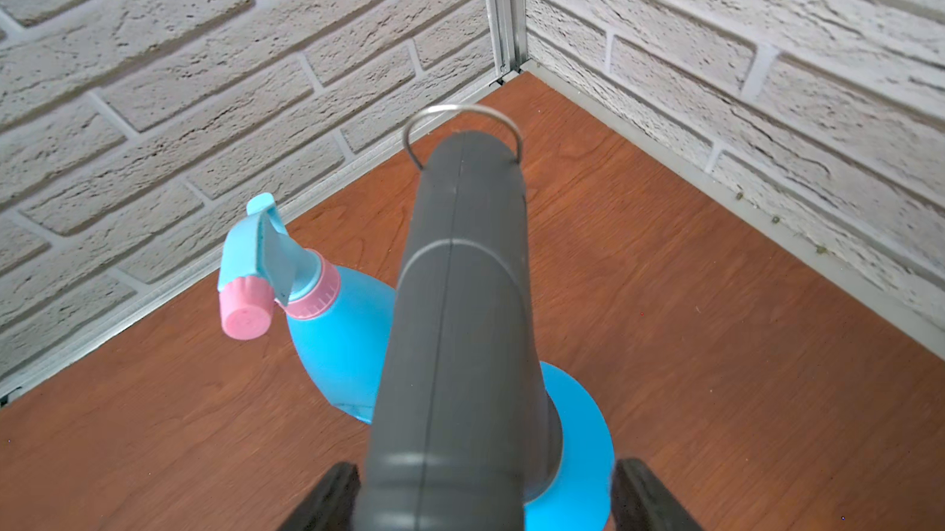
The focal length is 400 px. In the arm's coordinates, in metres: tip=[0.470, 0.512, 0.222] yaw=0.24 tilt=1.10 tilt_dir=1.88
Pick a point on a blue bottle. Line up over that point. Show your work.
Blue bottle: pixel (336, 302)
Going straight down, the gripper lands at: (492, 485)
Gap right in the image ≈ -0.092 m
Gap up in the image ≈ 0.090 m
Image right, in the arm's axes = (cos(yaw), sin(yaw)) = (cos(0.24), sin(0.24)) = (0.971, 0.238)
Image up, in the arm's axes = (-sin(yaw), cos(yaw)) = (-0.238, 0.971)
Move = gap right × image right + gap up × image up = -0.092 × (0.971, 0.238) + 0.090 × (-0.238, 0.971) = (-0.111, 0.065) m
New position = tip + move = (0.470, 0.512) + (-0.111, 0.065) = (0.359, 0.577) m
Distance to move = √((-0.111)² + 0.065²) = 0.129 m
Already lined up (within 0.02 m)? 0.129 ≥ 0.02, so no
